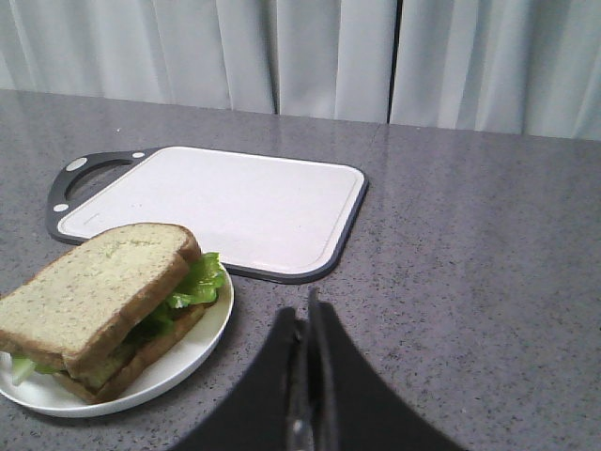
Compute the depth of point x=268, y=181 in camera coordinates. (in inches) 22.7 inches.
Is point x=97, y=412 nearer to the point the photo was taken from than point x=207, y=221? Yes.
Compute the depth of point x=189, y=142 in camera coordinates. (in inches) 27.9 inches.
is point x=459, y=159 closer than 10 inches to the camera No.
